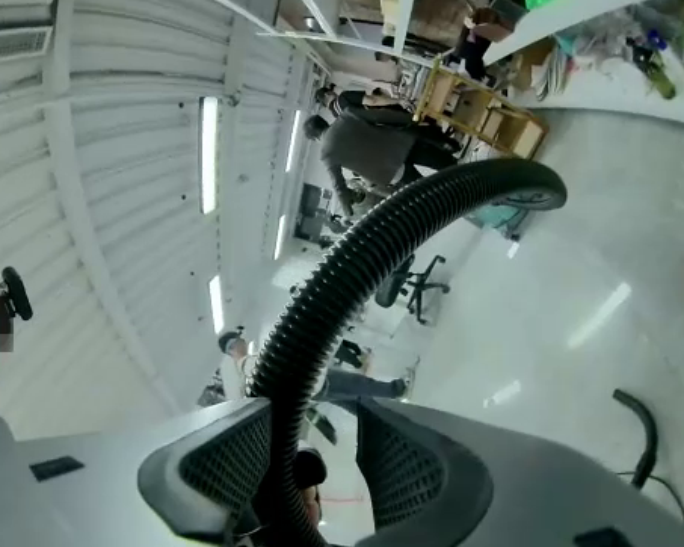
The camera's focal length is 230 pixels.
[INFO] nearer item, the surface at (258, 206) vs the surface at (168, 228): The surface at (168, 228)
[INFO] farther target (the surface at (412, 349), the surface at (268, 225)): The surface at (268, 225)
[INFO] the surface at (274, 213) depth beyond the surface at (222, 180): 2.29 m
